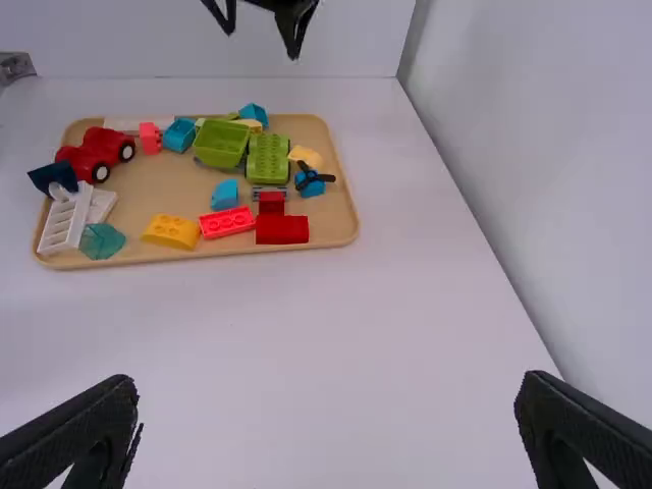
Seen from the camera, the red car at pixel (97, 153) lies at a depth of 51.2 centimetres.
The camera sees the teal block at pixel (100, 241) at a depth of 44.5 centimetres.
Between pixel (21, 408) and the pink-red block at pixel (226, 223), the nearer to the camera turns out to be pixel (21, 408).
Relative to the camera, the yellow block at pixel (171, 232) sits at a depth of 45.9 centimetres.
The straight-line distance between the yellow block at pixel (171, 232) and the red car at pixel (97, 153) is 16.6 centimetres.
In camera coordinates, pixel (275, 354) has a depth of 41.2 centimetres.
The camera depth at pixel (326, 95) is 71.5 centimetres.
